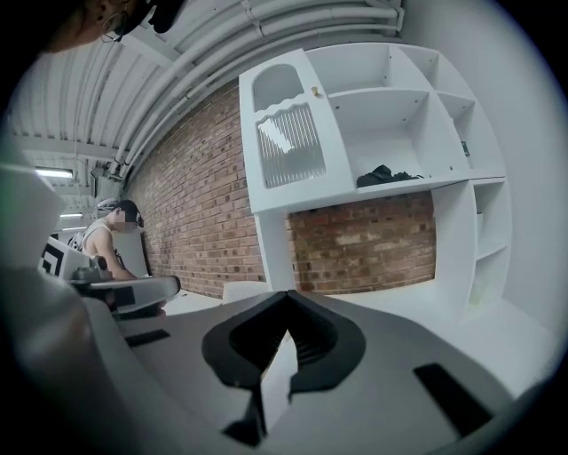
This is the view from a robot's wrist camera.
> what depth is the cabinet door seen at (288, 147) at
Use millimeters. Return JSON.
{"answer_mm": 360}
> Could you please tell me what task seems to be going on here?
It's unclear; possibly something at the white shelving unit
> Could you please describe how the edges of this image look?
The corners are dark and the view is curved, as with a fisheye lens.
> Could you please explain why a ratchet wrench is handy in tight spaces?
It can keep turning a fastener with short back-and-forth swings, without being lifted off and repositioned.
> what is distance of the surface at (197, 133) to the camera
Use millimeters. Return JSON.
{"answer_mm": 903}
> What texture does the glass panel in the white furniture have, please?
Vertical ribbed lines
